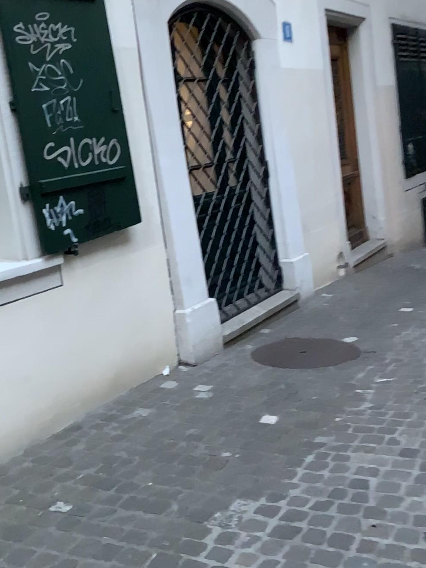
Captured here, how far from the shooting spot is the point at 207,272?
4.84m

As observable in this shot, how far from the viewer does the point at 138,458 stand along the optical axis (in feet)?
10.6

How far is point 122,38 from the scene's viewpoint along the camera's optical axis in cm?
406

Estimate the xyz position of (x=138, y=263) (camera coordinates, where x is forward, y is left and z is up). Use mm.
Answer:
(4254, 455, 130)

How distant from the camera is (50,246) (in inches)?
141

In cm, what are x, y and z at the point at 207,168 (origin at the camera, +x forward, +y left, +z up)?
(485, 4, 81)

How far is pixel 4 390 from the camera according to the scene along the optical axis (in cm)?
337

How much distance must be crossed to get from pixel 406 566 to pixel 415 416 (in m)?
1.24

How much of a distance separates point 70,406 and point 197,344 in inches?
46.0

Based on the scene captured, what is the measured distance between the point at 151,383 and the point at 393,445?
64.4 inches

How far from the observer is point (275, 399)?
3.83 meters

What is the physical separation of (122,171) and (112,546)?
2.14 meters

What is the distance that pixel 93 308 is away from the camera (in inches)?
154

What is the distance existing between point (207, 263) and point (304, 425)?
170cm

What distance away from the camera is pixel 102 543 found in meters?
2.55

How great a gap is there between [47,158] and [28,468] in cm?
151

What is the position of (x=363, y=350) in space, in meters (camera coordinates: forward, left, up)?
(4.56, -0.97, -0.43)

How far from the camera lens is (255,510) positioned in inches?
105
